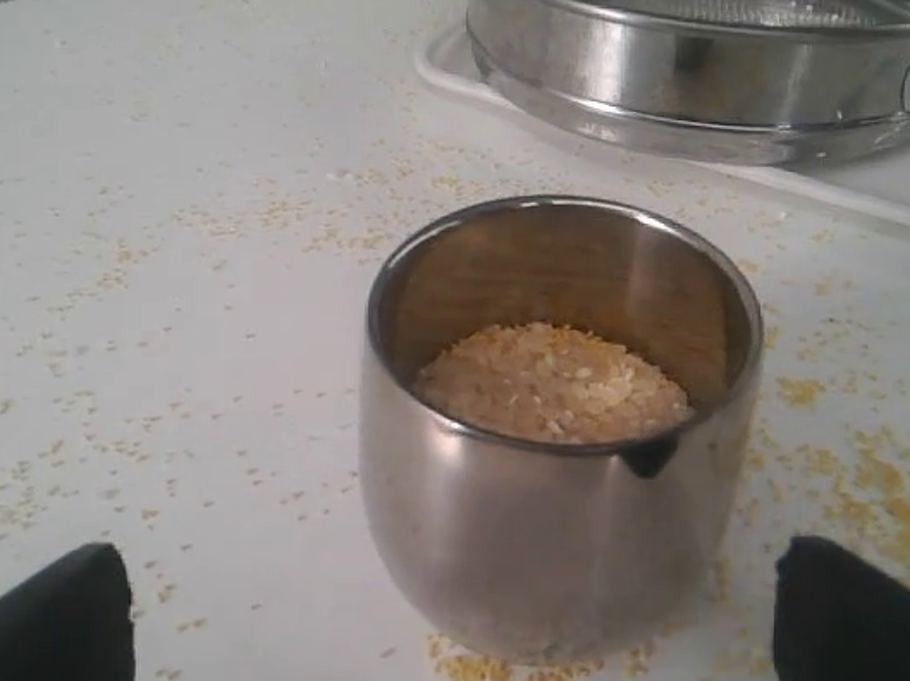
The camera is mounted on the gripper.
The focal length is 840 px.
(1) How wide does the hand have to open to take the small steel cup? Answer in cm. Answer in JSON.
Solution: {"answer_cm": 6.5}
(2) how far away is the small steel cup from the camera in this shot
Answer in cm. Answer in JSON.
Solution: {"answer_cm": 13.9}
